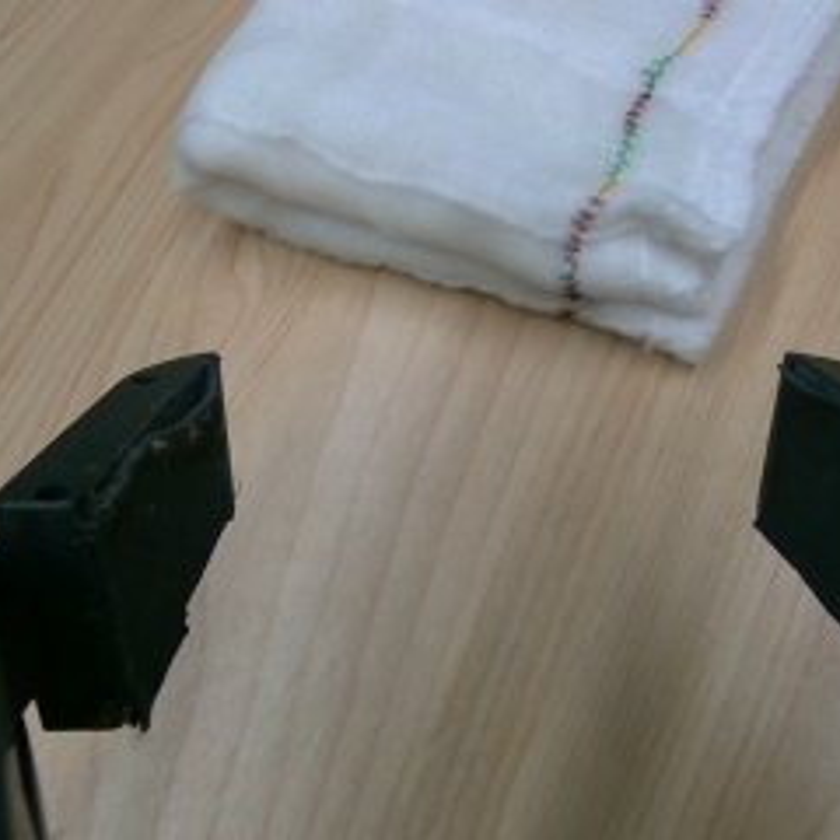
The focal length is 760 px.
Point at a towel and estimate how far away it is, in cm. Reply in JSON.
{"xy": [530, 148], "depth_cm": 15.7}
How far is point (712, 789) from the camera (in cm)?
12.5
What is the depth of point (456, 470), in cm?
15.7
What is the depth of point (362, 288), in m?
0.18
